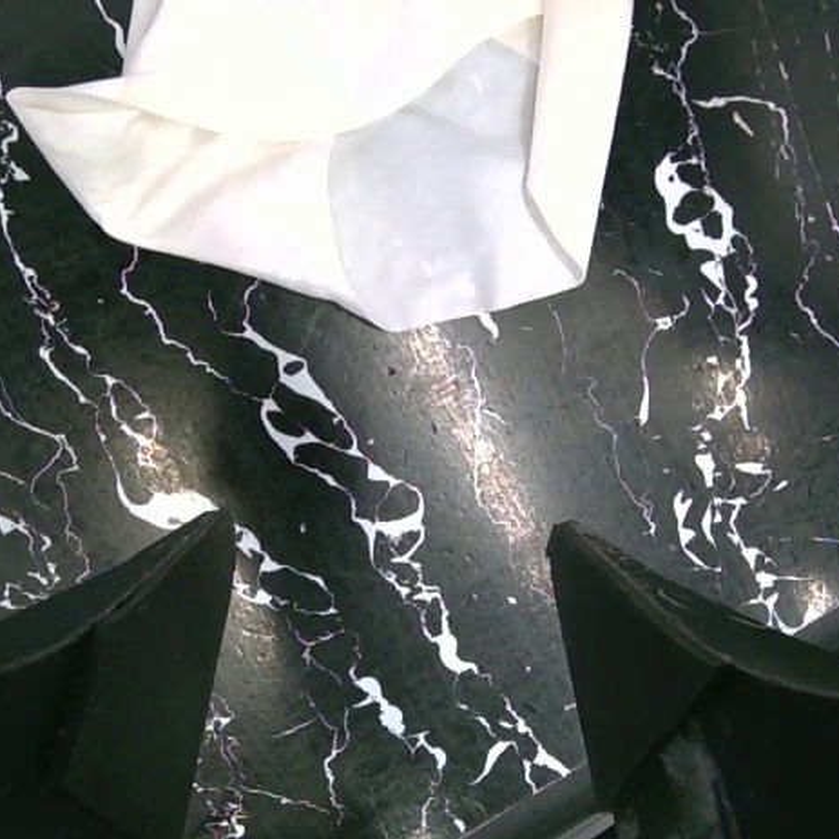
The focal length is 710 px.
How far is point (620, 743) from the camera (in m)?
0.105
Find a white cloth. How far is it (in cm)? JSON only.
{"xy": [379, 158], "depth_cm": 23.6}
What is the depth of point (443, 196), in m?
0.242
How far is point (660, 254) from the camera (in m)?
0.262
